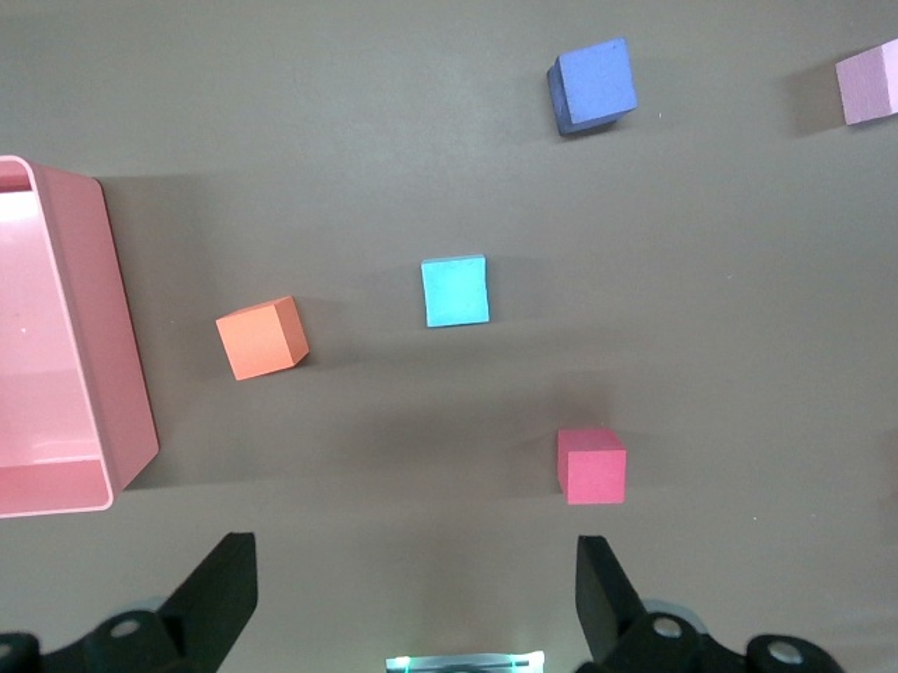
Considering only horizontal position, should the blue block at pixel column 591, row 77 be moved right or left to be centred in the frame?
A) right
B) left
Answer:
B
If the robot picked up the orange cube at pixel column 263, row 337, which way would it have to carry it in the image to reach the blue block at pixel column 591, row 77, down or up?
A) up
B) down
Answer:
A
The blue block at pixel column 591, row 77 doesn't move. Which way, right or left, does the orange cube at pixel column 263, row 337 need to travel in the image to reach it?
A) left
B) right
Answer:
B
